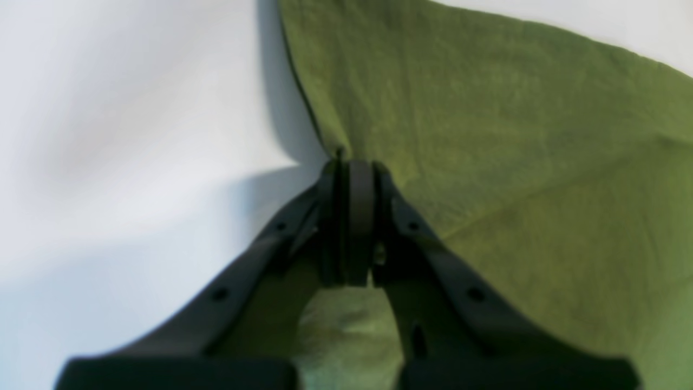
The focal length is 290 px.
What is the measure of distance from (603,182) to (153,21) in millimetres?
261

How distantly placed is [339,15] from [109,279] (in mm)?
152

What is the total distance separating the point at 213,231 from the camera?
12.5 centimetres

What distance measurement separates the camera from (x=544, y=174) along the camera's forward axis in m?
0.174

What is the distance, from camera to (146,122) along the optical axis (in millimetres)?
120

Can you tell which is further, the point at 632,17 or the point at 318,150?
the point at 632,17

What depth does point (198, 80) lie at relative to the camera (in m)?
0.126

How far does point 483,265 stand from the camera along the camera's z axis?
0.166m

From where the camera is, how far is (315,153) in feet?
0.452

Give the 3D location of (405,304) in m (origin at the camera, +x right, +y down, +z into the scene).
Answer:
(0.015, 0.031, 0.085)

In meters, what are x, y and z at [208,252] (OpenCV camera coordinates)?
(-0.061, 0.023, 0.124)

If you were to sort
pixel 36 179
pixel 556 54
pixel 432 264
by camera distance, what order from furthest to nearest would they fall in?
1. pixel 556 54
2. pixel 36 179
3. pixel 432 264

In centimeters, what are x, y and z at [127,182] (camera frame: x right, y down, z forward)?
(-9.1, -0.6, 11.8)

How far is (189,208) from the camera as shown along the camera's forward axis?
12.3 cm

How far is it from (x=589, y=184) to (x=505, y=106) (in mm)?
76

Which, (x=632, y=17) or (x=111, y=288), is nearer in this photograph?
(x=111, y=288)

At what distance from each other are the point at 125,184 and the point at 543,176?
212 mm

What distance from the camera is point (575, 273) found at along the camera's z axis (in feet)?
0.598

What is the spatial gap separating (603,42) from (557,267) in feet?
0.506

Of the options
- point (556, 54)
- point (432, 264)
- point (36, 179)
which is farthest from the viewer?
point (556, 54)

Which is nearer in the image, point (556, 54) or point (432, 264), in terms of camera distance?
point (432, 264)

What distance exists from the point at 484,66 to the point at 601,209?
12.0 cm

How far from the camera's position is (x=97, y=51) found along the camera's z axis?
116 millimetres
